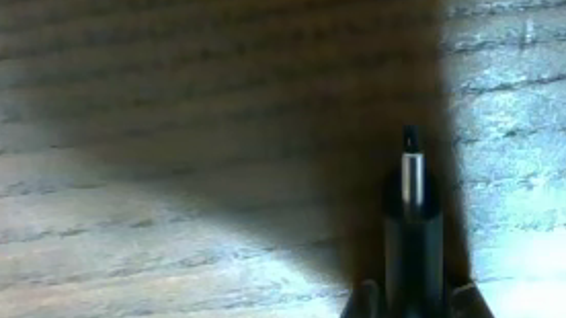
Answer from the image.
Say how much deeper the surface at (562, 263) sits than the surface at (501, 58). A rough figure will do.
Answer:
20 millimetres
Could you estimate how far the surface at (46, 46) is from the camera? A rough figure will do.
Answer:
72 millimetres
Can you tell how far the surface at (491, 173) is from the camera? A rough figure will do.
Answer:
79 millimetres
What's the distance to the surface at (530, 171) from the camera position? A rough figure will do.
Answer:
78 millimetres
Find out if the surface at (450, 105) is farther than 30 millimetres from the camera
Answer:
yes
